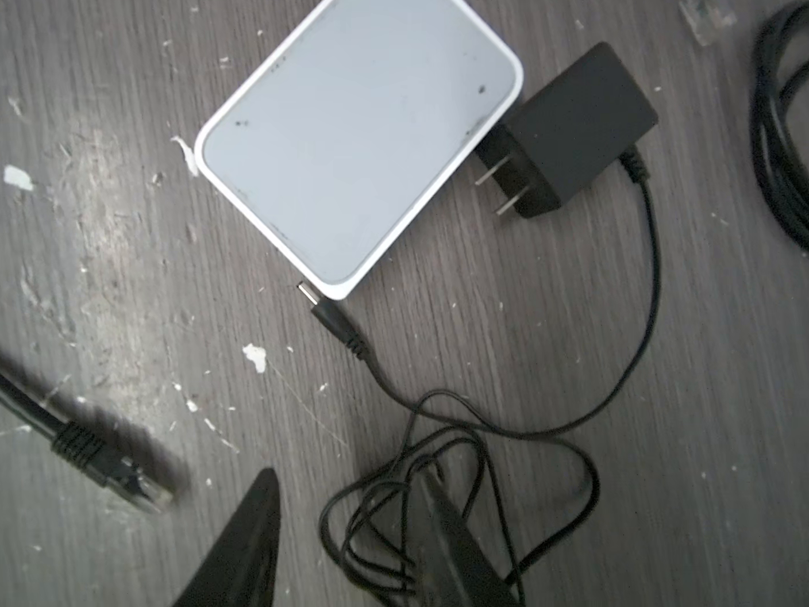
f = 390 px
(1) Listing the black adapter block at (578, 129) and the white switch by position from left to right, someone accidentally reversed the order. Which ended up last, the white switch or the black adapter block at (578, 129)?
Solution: the white switch
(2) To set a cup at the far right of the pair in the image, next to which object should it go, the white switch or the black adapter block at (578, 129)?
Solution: the black adapter block
